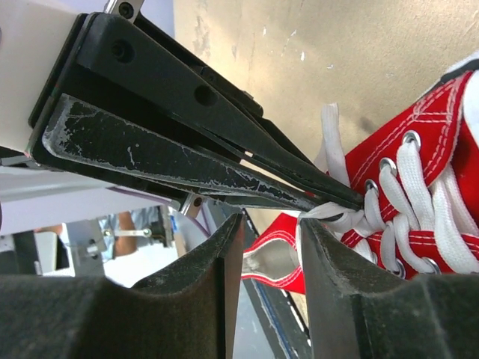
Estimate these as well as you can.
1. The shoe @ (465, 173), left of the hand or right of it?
right
